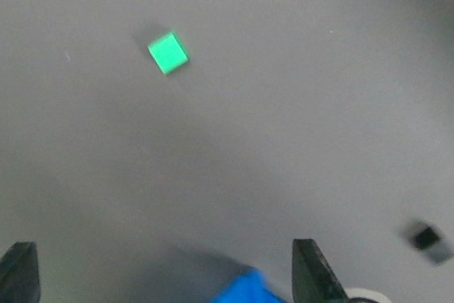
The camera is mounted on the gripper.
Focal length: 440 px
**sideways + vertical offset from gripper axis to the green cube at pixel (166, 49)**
Left by 2.6 centimeters, up by 9.7 centimeters

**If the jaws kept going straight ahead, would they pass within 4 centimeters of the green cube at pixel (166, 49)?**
Nope

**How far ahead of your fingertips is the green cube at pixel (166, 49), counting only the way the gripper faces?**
40.0 centimeters

